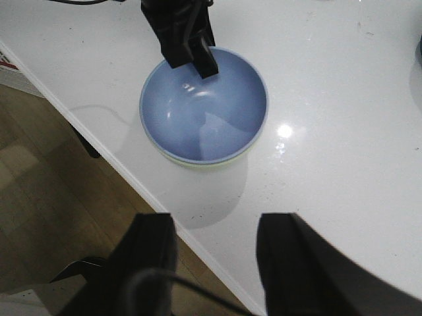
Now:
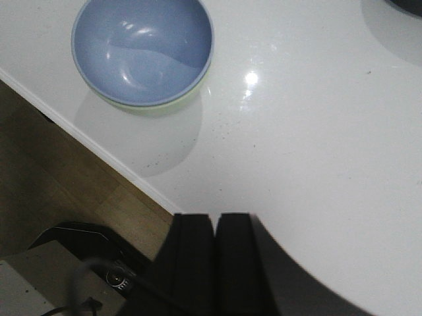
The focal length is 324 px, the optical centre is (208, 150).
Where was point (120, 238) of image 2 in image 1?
hidden
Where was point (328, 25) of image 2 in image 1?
[374, 99]
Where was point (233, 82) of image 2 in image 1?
[279, 145]
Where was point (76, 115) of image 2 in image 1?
[132, 163]
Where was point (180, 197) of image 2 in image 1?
[221, 253]
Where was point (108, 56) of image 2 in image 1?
[168, 115]
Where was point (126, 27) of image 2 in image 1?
[187, 90]
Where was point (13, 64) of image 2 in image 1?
[83, 112]
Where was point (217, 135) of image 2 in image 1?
[261, 195]
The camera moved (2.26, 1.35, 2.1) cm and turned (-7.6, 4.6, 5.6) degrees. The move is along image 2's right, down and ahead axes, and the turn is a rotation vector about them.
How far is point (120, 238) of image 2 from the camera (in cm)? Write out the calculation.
In image 1: hidden, so can't triangulate
Estimated depth ≈ 105.4 cm
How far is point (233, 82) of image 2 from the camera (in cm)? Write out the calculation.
In image 1: (279, 145)
Lens distortion: small
With the camera's turn undone = (279, 145) rotated by (7.6, -4.6, -5.6) degrees = (250, 96)
Disparity in x = 250 − 233 = 17 px
Pixels from centre = 250 − 208 = 42 px
Depth = (focal length × move right − pixels from centre × move ahead) / disparity = (324 × 2.26 − 42 × 2.1) / 17 = (732.24 − 88.2) / 17 = 644.04 / 17 = 37.9 cm
